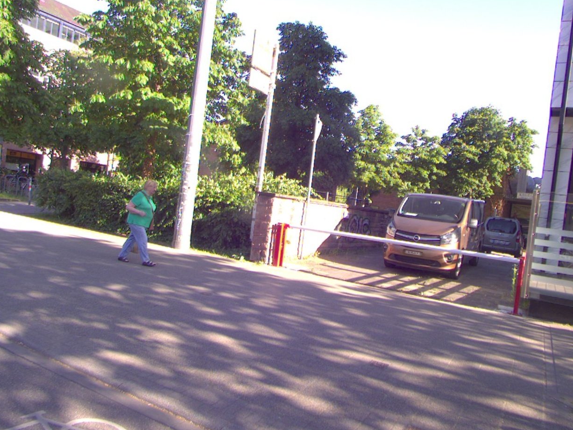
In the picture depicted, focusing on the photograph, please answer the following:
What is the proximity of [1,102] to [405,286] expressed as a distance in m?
19.3

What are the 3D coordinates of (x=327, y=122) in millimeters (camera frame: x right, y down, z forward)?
(2054, -4429, 22932)

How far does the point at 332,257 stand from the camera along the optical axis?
12404 mm

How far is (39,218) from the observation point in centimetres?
1505

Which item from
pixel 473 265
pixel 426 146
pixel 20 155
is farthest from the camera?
pixel 20 155

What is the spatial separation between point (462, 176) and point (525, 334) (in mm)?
28910

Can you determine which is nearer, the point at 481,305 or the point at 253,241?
the point at 481,305

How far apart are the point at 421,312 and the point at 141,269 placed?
4.88 metres

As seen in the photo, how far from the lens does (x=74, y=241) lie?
10.8 m

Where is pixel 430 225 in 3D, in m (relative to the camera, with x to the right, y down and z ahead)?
(3.44, 0.24, 10.87)

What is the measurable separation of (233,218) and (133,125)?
18.3ft

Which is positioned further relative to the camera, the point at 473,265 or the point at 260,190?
the point at 473,265

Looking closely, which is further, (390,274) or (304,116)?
(304,116)

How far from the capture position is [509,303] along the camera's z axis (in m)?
8.77

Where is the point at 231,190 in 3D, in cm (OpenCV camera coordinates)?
(-142, -62, 1217)

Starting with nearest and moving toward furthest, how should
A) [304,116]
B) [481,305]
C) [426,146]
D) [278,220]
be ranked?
[481,305] < [278,220] < [304,116] < [426,146]

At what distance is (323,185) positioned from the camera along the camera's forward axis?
1777 inches

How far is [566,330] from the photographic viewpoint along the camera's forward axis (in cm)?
716

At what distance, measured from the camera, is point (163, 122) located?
13.4 metres

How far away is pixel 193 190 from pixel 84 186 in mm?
4377

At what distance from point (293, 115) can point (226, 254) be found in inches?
493

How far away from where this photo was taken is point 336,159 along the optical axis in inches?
876

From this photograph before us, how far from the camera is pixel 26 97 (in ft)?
70.5
